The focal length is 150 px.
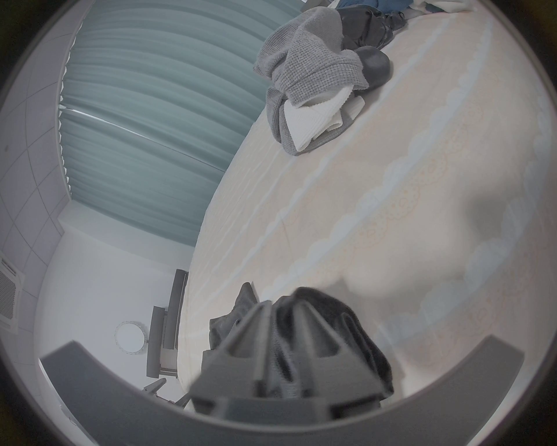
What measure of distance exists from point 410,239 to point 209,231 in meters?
0.739

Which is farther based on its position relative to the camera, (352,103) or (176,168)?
(176,168)

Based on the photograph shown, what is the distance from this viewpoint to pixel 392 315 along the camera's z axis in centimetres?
6.1

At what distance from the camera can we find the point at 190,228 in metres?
2.022

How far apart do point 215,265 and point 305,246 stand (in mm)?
328

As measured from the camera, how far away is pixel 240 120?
1121 mm

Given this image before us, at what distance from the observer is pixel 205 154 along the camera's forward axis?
1304 mm

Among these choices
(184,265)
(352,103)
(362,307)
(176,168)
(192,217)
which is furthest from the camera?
(184,265)

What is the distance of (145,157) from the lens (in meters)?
1.172

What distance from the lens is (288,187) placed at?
198 mm

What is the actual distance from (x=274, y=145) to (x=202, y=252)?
1.949 ft

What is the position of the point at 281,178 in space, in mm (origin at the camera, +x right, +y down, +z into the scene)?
(5, -69, 226)

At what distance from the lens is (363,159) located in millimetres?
111

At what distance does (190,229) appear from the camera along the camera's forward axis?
204.0 centimetres

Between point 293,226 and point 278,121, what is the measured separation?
0.196 meters

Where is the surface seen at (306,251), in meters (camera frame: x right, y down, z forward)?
(0.025, 0.026, 0.134)

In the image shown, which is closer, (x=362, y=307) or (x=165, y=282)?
(x=362, y=307)

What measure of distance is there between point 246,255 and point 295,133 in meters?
0.193

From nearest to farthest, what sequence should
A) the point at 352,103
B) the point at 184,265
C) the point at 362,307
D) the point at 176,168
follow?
the point at 362,307
the point at 352,103
the point at 176,168
the point at 184,265

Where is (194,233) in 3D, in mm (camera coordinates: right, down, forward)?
(-1288, 154, 2128)

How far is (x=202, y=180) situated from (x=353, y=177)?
1.713m

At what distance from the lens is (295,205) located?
17.2 centimetres

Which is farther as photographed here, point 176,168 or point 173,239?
point 173,239
